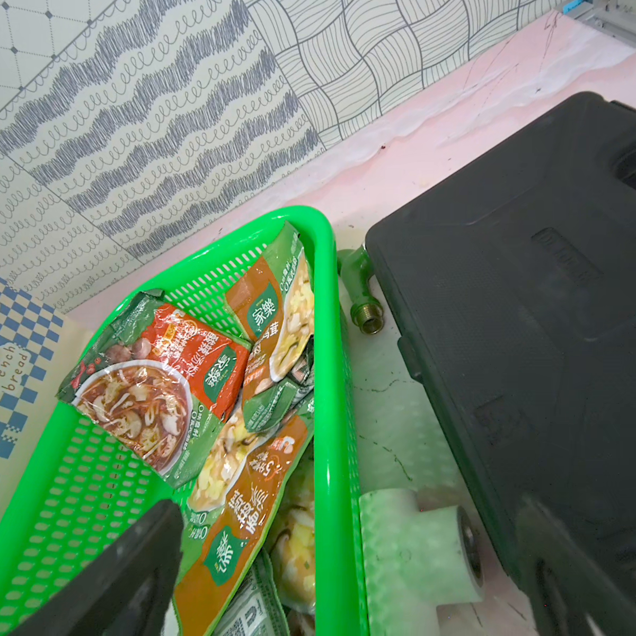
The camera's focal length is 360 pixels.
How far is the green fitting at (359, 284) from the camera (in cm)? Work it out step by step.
Real size ≈ 8.4 cm
Edges: (350, 249), (372, 334)
Apparent size = √((372 - 350)² + (334 - 249)²) = 88 px
Depth = focal length × real size / apparent size = 360 × 8.4 / 88 = 34.4 cm
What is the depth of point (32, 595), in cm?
23.3
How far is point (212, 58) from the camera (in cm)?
47.2
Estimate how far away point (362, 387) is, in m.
0.28
